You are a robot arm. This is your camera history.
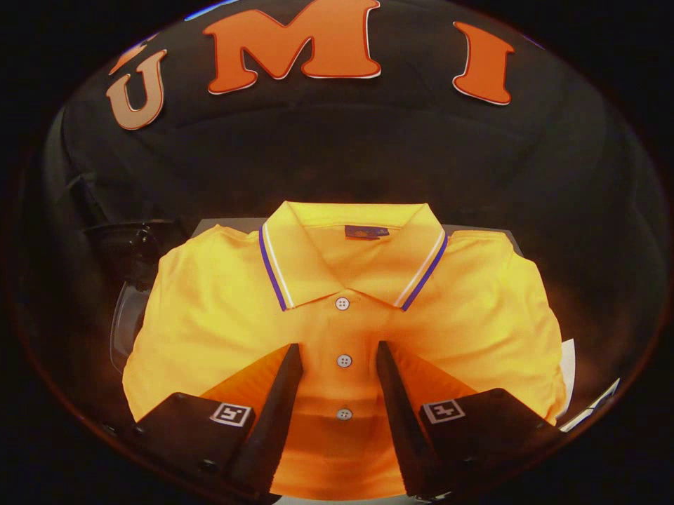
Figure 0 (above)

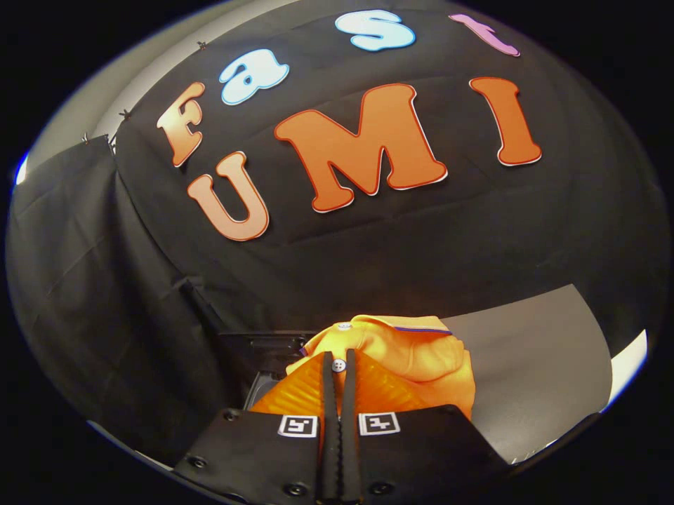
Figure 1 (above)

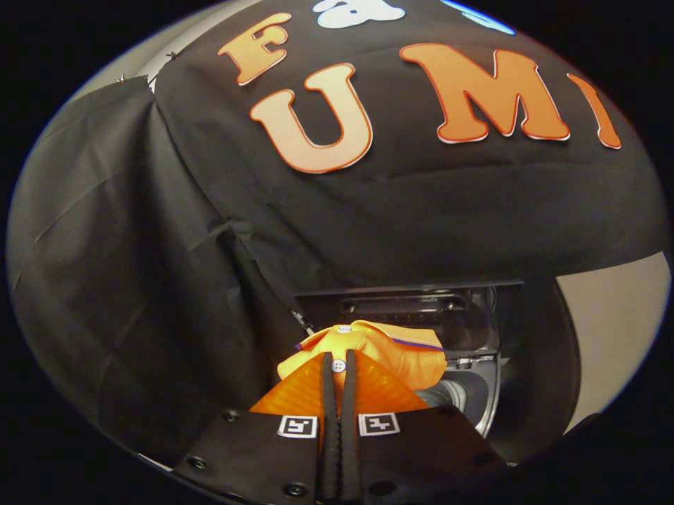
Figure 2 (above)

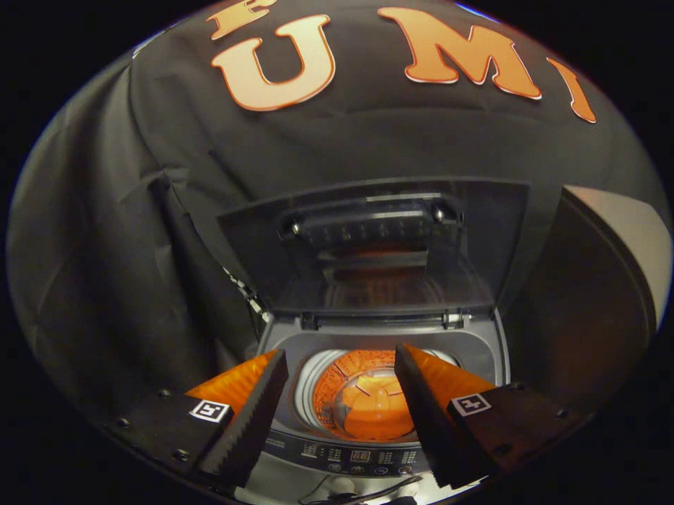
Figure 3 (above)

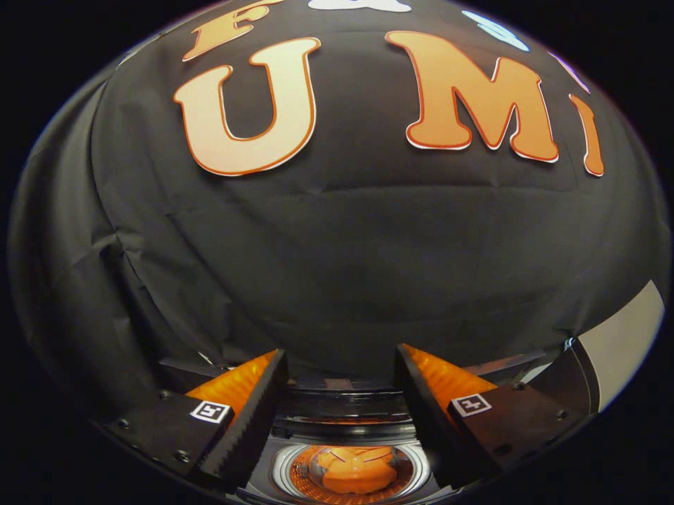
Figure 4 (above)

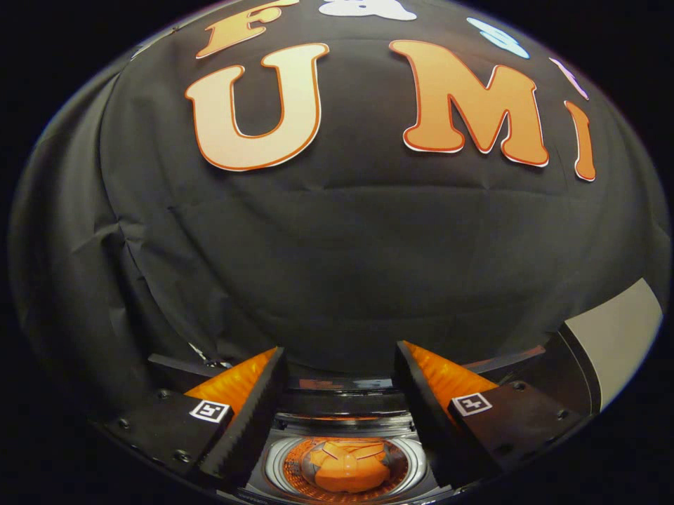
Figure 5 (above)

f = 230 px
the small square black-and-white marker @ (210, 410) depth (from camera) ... 0.06 m
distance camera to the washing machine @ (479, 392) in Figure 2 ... 0.28 m
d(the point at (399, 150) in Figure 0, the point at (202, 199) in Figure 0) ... 0.61 m
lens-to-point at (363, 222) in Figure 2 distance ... 0.64 m
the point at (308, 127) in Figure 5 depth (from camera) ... 0.35 m
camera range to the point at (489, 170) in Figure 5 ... 0.35 m
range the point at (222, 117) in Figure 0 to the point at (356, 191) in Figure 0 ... 0.43 m
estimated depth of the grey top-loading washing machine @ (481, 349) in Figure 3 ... 0.24 m
